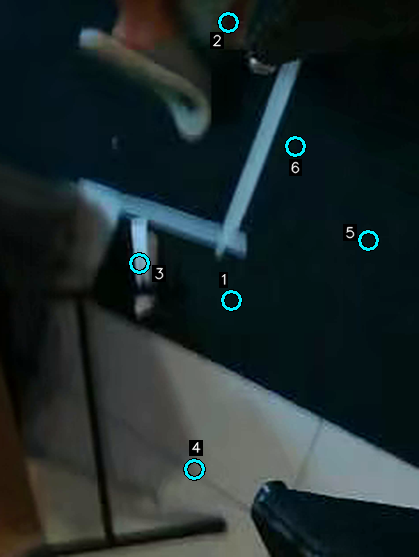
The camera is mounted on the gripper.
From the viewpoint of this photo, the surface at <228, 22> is 114.9 cm away.
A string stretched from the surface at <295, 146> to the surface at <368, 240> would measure 19.5 cm.
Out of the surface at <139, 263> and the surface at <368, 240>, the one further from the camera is the surface at <139, 263>.
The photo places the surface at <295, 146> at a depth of 106.4 cm.
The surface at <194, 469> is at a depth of 107.0 cm.
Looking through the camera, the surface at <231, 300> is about 108.5 cm away.
